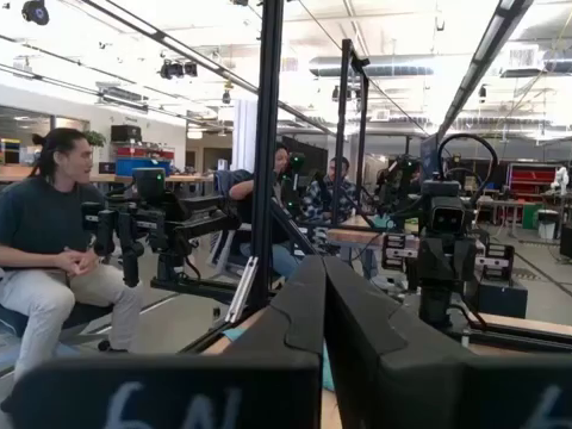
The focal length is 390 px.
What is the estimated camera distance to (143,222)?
85.0cm

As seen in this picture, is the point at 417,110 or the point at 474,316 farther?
the point at 417,110

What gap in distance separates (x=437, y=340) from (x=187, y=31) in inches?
185.04

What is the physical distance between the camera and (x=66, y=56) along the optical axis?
4512 millimetres

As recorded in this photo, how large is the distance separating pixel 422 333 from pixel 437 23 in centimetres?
442.2

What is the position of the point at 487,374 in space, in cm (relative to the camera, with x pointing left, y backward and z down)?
(-1.8, -3.5, 1.5)

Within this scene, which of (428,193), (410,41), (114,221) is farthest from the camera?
(410,41)

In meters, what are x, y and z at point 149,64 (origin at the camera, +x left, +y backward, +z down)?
(1.663, -4.696, -1.821)

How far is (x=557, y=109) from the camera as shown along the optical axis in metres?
4.558

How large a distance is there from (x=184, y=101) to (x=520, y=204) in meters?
4.393

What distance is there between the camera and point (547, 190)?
4759 millimetres

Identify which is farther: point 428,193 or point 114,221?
point 114,221

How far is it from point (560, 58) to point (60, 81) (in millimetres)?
5488

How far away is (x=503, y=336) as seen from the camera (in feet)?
2.245

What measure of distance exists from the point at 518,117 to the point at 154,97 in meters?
4.450

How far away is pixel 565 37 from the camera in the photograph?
3812 mm

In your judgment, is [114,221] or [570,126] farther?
[570,126]

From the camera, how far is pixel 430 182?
0.638m

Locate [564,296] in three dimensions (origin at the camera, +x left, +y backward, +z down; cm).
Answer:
(-239.7, -329.7, 70.4)

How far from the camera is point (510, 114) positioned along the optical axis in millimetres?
4610

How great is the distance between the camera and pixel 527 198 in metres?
4.818

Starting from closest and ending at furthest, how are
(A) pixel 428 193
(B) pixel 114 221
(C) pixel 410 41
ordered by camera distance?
(A) pixel 428 193 → (B) pixel 114 221 → (C) pixel 410 41

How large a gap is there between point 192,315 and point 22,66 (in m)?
3.826
